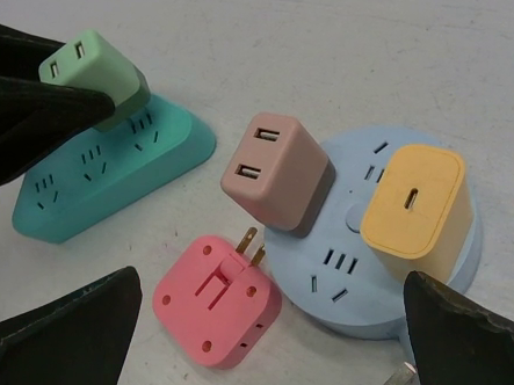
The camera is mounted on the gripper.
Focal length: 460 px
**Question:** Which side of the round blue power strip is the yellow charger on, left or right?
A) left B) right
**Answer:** B

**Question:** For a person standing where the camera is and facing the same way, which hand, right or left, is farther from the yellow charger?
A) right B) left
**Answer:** B

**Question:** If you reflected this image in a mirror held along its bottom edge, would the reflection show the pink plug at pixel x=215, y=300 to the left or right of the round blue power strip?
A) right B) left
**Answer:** B

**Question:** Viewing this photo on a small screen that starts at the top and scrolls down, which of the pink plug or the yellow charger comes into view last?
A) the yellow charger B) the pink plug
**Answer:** B

